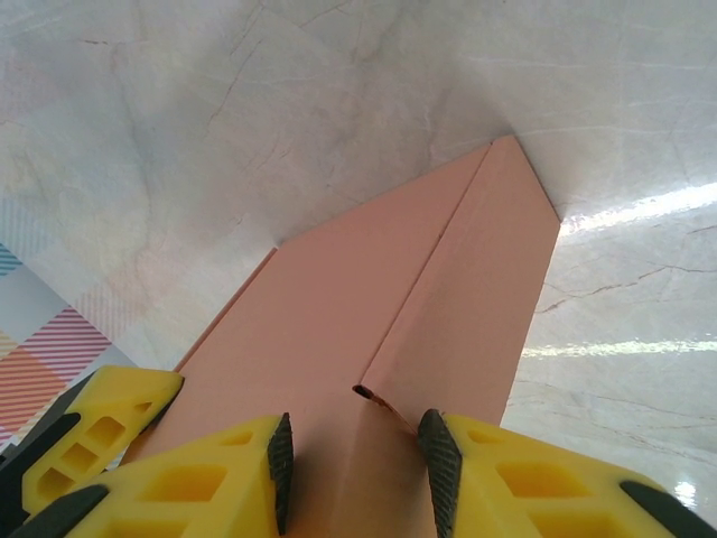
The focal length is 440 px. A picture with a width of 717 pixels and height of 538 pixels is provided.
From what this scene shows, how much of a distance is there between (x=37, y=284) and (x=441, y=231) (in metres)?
0.735

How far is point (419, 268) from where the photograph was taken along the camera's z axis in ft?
0.374

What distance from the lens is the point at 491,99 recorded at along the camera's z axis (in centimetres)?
14.1

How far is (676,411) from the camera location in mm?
190

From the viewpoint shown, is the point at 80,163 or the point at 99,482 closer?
the point at 99,482

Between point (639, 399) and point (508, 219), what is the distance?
4.98 inches

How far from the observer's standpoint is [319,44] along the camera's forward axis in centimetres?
15.8

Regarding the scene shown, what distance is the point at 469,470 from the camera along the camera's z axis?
0.065 m

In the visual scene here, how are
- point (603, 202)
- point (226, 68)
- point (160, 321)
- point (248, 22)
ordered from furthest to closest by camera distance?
point (160, 321) > point (226, 68) > point (248, 22) > point (603, 202)

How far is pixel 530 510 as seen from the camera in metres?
0.056

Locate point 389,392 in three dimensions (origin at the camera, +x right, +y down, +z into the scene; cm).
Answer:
(0.8, 2.6, 9.2)

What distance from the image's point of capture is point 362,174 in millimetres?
189

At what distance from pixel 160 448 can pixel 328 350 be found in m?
0.084

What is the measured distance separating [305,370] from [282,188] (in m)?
0.127

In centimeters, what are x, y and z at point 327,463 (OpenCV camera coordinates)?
(-0.5, 3.8, 8.6)

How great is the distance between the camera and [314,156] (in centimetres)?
19.6

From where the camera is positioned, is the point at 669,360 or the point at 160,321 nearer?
the point at 669,360

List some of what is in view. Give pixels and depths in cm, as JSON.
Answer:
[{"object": "small slit", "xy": [364, 392], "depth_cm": 9.3}]
